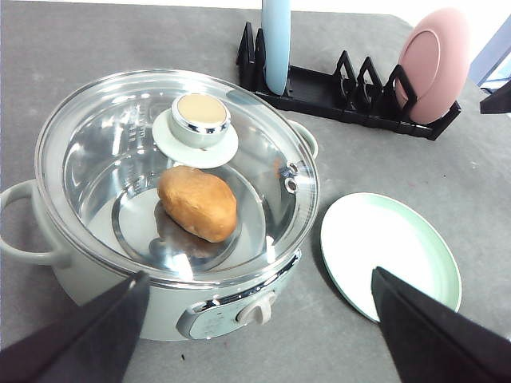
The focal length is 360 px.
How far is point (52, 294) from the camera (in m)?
0.354
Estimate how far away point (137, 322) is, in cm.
11.4
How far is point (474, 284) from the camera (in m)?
0.529
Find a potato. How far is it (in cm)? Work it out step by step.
Pixel: (197, 199)
Opposite edges: (159, 184), (236, 219)
Size in pixels = sqrt((236 - 159)^2 + (219 - 184)^2) = 85 px
Real size ≈ 8.4 cm
Distance = focal length * real size / size in pixels = 360 * 8.4 / 85 = 35.6 cm
